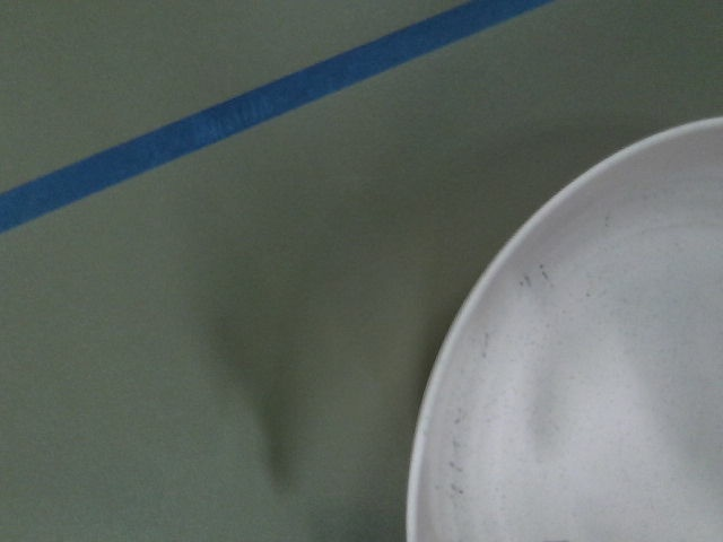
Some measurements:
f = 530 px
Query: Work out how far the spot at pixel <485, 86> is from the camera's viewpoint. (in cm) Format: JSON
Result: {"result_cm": 17.5}
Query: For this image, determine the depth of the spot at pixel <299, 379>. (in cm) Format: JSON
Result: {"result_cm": 16.8}
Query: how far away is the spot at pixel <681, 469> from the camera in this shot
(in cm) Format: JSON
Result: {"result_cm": 18.1}
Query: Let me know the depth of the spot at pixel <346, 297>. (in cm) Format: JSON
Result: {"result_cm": 17.0}
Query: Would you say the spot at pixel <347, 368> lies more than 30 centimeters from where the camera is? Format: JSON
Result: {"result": false}
